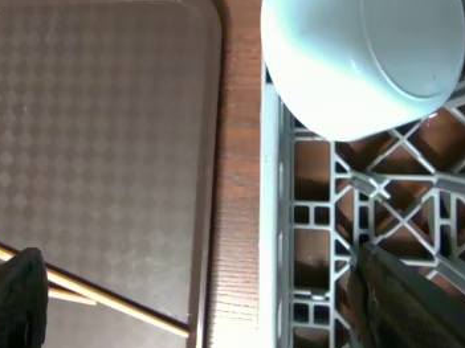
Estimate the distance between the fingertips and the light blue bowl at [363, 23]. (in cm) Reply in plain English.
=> The light blue bowl at [363, 23] lies roughly 15.2 cm from the fingertips.
